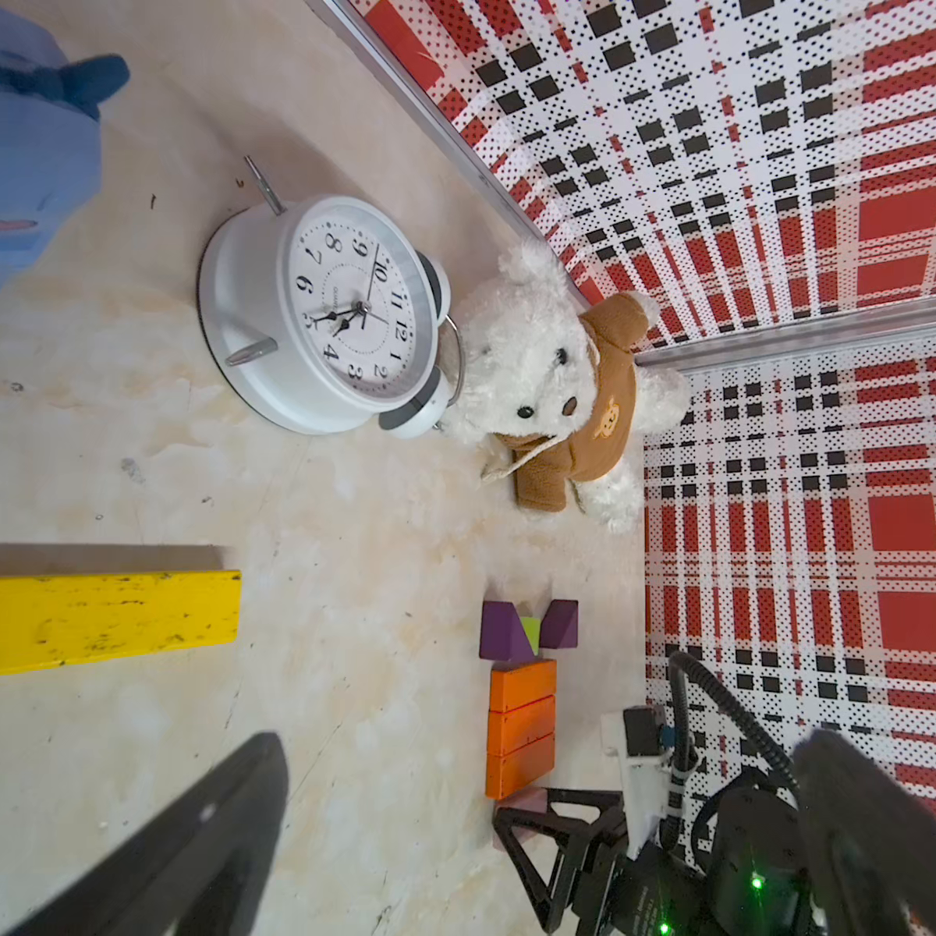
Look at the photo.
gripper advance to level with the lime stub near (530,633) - 281 mm
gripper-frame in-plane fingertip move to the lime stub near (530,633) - left: 7 mm; down: 239 mm
